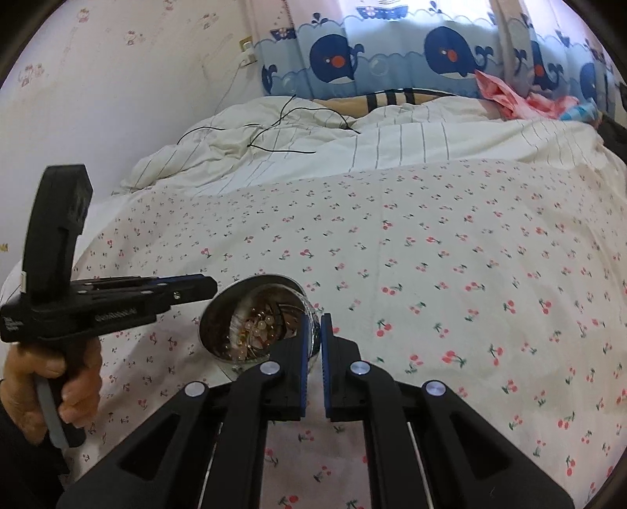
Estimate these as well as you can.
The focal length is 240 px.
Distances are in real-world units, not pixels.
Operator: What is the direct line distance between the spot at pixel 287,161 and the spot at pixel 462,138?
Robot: roughly 17.5 inches
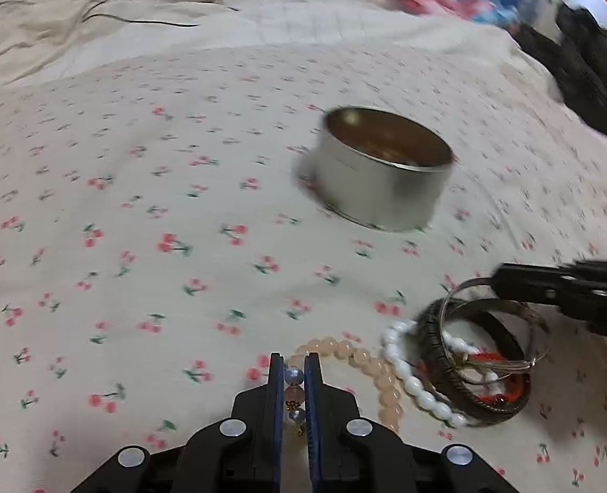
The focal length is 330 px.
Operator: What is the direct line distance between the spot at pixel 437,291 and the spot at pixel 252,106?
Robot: roughly 9.5 inches
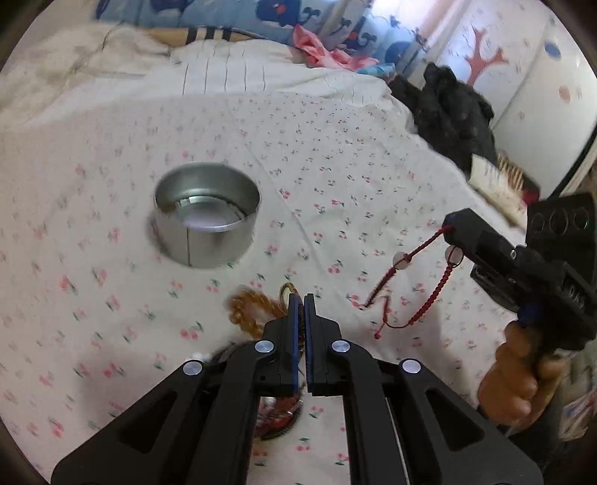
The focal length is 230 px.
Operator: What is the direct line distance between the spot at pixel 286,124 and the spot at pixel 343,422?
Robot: roughly 18.0 inches
